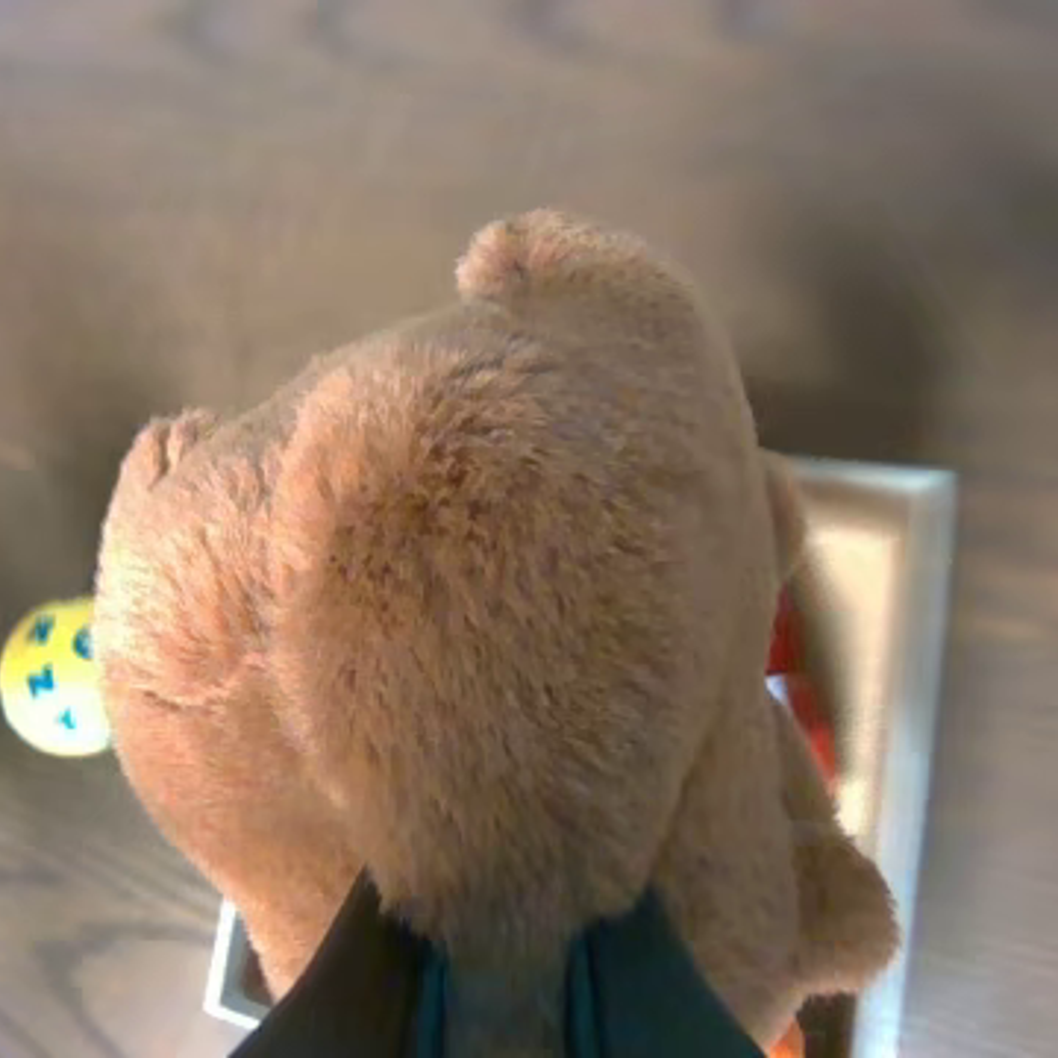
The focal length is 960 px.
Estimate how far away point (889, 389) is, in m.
0.351
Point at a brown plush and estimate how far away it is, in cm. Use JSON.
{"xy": [442, 562], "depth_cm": 8.1}
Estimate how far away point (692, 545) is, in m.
0.087
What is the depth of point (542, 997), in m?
0.075
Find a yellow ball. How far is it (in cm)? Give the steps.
Position in the image: (45, 674)
Endpoints: (38, 608), (60, 753)
Size in the image = √((60 − 38)² + (753 − 608)²) = 147 px
Real size ≈ 5.9 cm
Distance from the camera = focal length × real size / size in the image = 960 × 5.9 / 147 = 38.5 cm
